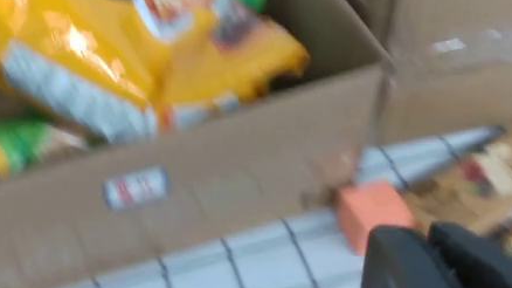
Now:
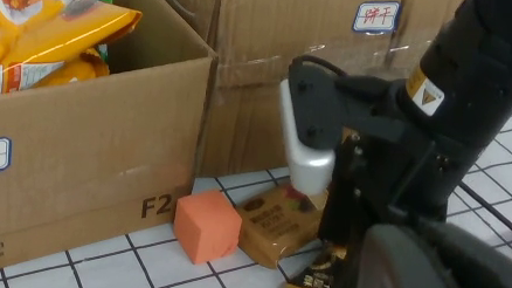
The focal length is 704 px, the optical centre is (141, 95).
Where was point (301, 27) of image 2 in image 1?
[494, 10]
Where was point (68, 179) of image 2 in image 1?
[223, 187]
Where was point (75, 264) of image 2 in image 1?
[232, 253]
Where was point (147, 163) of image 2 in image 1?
[307, 164]
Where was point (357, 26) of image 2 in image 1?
out of view
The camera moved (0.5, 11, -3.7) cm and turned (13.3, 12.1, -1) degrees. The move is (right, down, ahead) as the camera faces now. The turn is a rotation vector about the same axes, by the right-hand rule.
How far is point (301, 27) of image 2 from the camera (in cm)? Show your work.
In image 1: (494, 10)
Lens distortion: small
Corrected for the turn = (494, 10) rotated by (-13.3, -12.1, 1) degrees = (323, 179)
Parallax in y = 179 - 27 = 152 px
Pixels from centre = 179 - 95 = 84 px
Depth = (focal length × move down - pixels from centre × move ahead) / parallax = (704 × 11 - 84 × (-3.7)) / 152 = (7744 - (-310.8)) / 152 = 8054.8 / 152 = 53.0 cm
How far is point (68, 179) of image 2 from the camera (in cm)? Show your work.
In image 1: (223, 187)
Lens distortion: small
Corrected for the turn = (223, 187) rotated by (-13.3, -12.1, 1) degrees = (70, 362)
Parallax in y = 362 - 179 = 183 px
Pixels from centre = 362 - 95 = 267 px
Depth = (focal length × move down - pixels from centre × move ahead) / parallax = (704 × 11 - 267 × (-3.7)) / 183 = (7744 - (-987.9)) / 183 = 8731.9 / 183 = 47.7 cm
